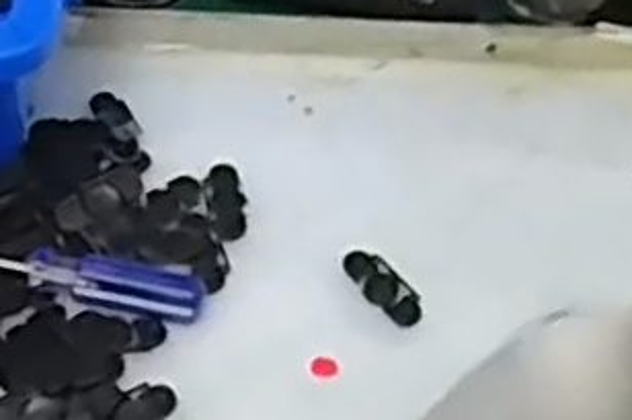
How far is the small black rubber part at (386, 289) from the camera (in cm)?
38.5
